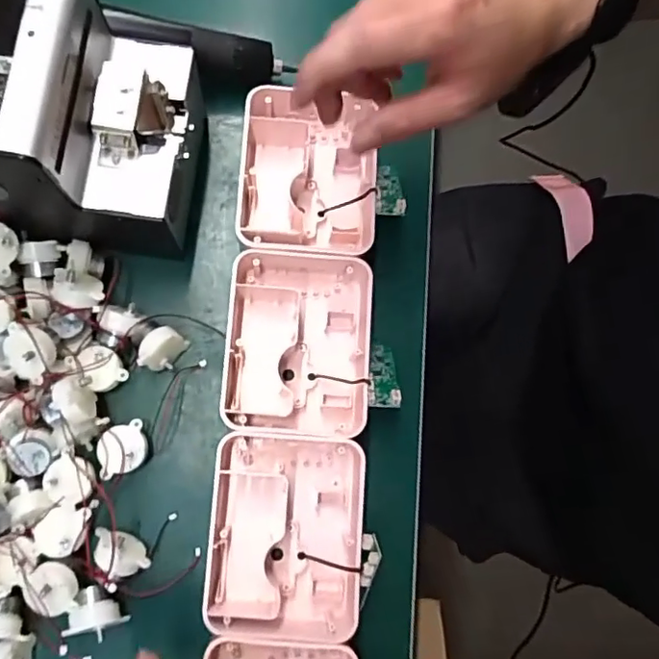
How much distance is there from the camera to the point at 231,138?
1.505 feet

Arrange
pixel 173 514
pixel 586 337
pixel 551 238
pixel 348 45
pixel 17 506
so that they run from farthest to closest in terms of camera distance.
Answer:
1. pixel 551 238
2. pixel 586 337
3. pixel 173 514
4. pixel 17 506
5. pixel 348 45

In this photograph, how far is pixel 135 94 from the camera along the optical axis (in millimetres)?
348

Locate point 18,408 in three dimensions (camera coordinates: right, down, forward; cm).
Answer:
(-21.1, 5.4, 37.7)

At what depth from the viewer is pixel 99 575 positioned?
0.366 meters

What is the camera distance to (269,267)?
0.434m

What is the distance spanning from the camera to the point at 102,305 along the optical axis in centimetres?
38.7

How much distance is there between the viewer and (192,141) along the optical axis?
1.293 feet

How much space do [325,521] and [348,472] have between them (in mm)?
39

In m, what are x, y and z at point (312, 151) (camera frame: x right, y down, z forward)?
(-0.014, -0.135, 0.439)

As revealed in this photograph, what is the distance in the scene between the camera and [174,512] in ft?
1.311

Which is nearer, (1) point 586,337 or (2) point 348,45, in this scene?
(2) point 348,45

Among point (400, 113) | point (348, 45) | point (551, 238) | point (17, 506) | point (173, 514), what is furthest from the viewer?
point (551, 238)

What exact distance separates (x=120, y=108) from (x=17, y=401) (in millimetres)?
204

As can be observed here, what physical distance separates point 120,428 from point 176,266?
0.133 m

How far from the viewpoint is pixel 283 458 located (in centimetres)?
41.3

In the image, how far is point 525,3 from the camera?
301 millimetres

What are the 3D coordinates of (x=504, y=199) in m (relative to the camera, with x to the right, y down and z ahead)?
(0.169, -0.126, 0.570)

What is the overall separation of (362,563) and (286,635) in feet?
0.213

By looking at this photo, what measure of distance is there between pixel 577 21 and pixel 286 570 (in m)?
0.379

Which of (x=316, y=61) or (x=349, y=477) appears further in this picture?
(x=349, y=477)

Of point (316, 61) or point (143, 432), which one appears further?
point (143, 432)

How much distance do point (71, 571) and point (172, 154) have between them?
0.282 meters
